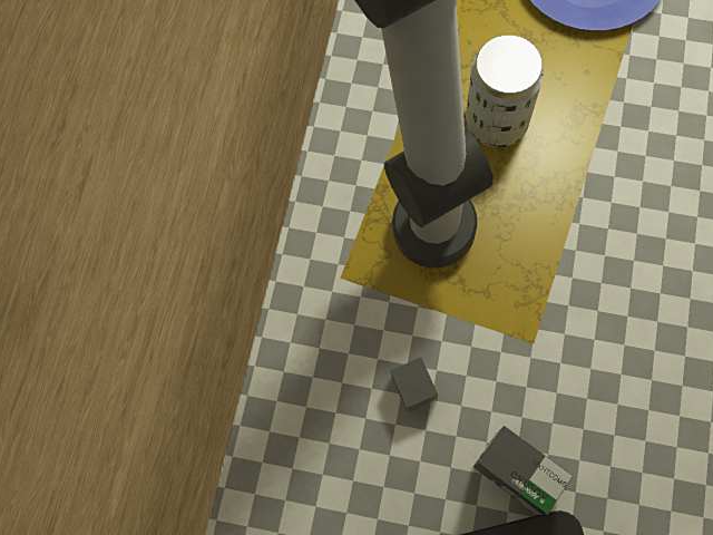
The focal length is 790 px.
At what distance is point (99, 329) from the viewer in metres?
1.912

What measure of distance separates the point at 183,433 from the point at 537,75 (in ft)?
4.107

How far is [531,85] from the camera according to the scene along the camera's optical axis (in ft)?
2.998

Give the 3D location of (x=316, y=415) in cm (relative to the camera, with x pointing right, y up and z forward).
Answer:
(-4.8, -18.0, 96.2)

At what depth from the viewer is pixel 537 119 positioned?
3.464 ft

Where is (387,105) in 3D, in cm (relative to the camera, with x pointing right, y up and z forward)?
(4.2, 22.3, 107.8)

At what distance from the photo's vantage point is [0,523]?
5.894 feet

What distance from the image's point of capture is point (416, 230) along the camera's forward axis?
96.5 centimetres

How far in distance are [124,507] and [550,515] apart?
1.185 meters

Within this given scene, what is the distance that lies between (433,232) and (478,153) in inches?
5.89

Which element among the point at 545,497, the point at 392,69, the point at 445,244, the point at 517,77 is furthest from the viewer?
the point at 445,244

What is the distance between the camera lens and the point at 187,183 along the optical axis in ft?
6.587

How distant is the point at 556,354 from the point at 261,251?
3.610 feet

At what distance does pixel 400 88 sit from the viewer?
2.252ft

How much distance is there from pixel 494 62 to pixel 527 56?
0.041 m

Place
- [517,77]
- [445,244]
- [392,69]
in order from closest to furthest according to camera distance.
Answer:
[392,69]
[517,77]
[445,244]

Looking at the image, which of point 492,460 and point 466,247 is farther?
point 466,247

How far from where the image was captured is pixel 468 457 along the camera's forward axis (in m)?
0.935

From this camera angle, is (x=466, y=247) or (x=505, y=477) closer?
(x=505, y=477)

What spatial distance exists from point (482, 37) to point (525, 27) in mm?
62

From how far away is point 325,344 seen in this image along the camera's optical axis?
987 millimetres

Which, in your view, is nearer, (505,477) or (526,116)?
(505,477)

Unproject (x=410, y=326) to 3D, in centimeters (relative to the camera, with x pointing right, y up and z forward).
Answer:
(6.8, -7.4, 98.6)
